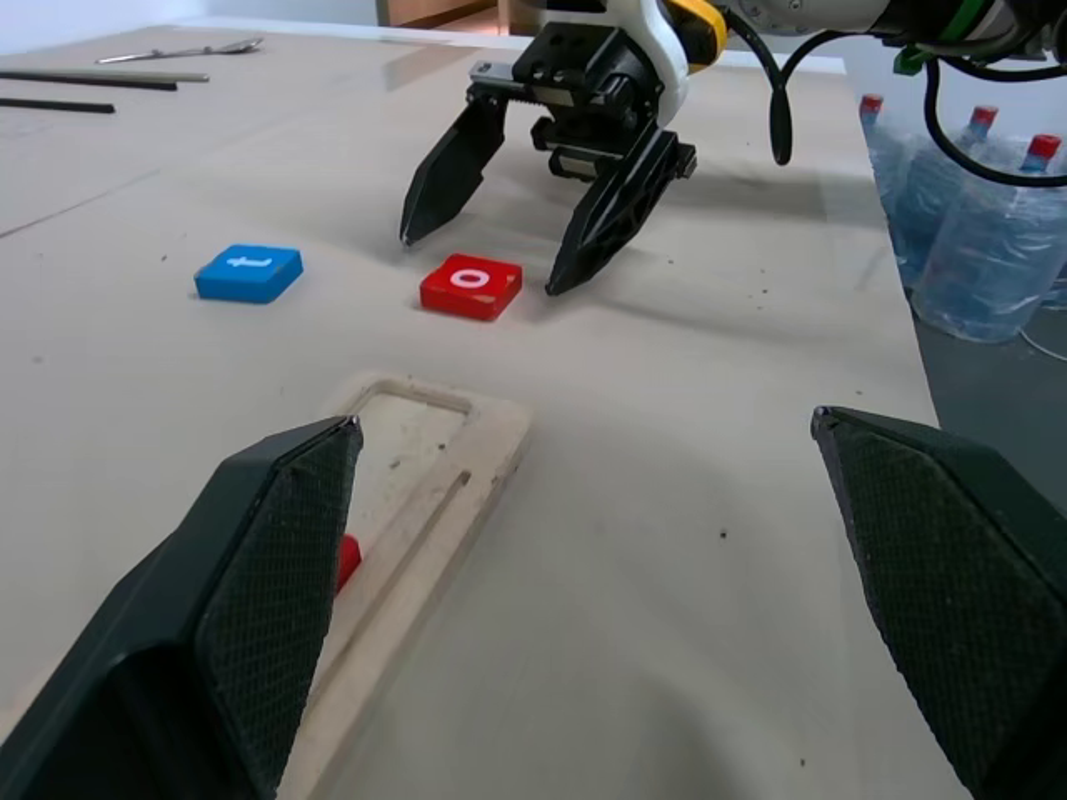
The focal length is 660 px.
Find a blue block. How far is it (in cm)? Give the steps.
Location: (245, 274)
Opposite edges: (197, 274), (300, 274)
Size in pixels = 300 - 197 = 103 px
Real size ~ 3.7 cm
Distance from the camera = focal length * real size / size in pixels = 660 * 3.7 / 103 = 23.7 cm
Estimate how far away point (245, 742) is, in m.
0.064
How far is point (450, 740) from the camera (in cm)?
11.9
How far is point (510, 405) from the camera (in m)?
0.192
